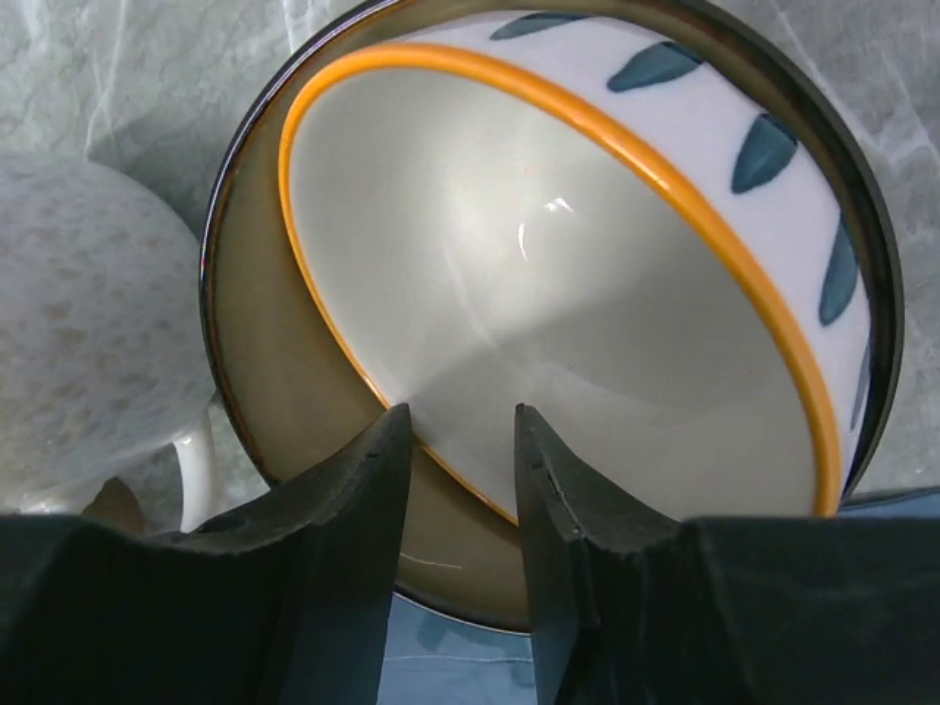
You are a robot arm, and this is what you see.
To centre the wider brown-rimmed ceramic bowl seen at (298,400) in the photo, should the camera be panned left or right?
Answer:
left
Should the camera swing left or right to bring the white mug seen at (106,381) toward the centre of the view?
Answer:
left
